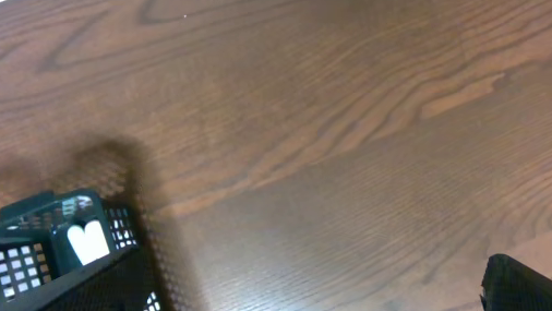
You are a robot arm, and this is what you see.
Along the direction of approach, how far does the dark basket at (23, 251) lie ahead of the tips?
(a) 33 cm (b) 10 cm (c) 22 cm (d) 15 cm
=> (c)
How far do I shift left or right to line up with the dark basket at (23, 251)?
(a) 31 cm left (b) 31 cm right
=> (a)
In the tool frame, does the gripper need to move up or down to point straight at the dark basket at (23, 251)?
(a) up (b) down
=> (b)
